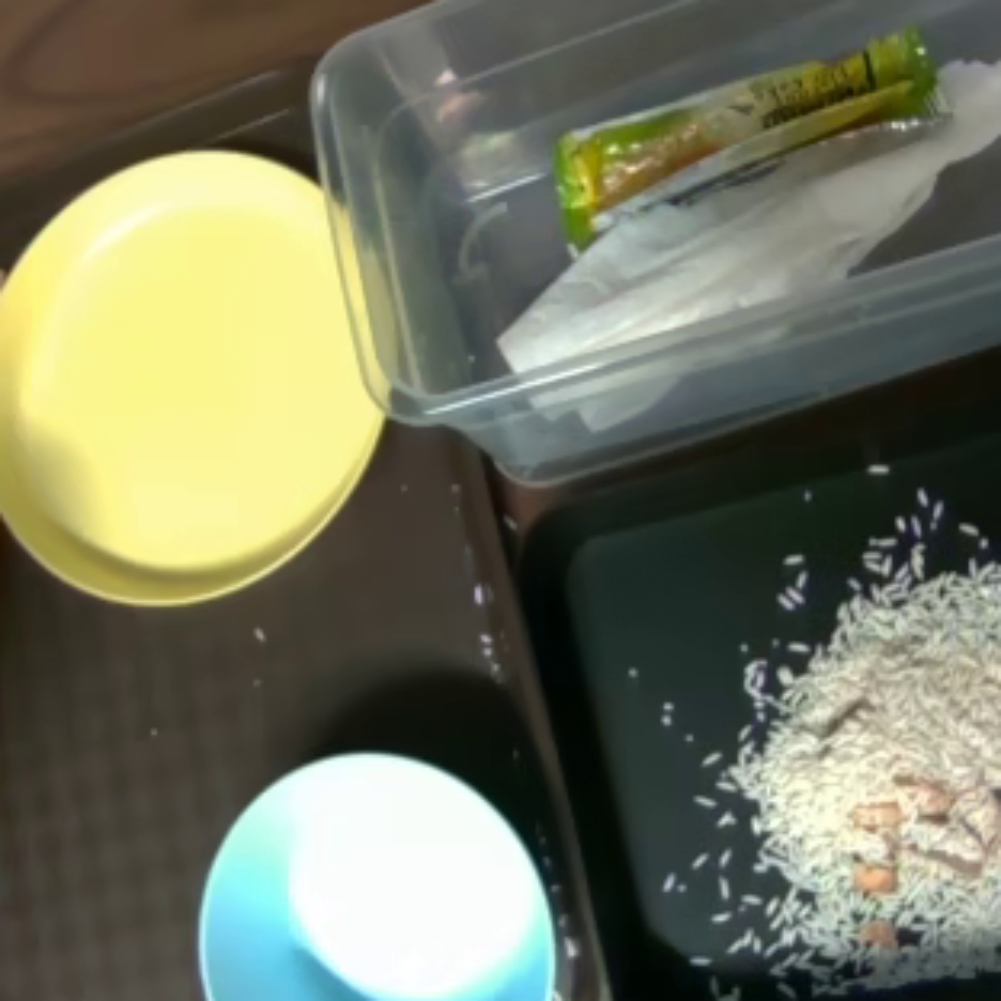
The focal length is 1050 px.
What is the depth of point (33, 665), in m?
0.428
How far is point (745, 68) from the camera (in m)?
0.389
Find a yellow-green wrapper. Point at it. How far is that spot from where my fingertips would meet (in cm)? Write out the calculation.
Where the fingertips would meet: at (482, 875), depth: about 9.5 cm
Yellow-green wrapper: at (768, 113), depth: about 36.3 cm
Ahead = object depth - fingertip depth = 36.3 - 9.5 = 26.8 cm
Right of the fingertips: about 9.9 cm
Down from the fingertips: about -16.7 cm
Straight-line distance = sqrt(ahead^2 + right^2 + down^2) = sqrt(26.8^2 + 9.9^2 + (-16.7)^2) = 33.1 cm
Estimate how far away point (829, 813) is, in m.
0.345
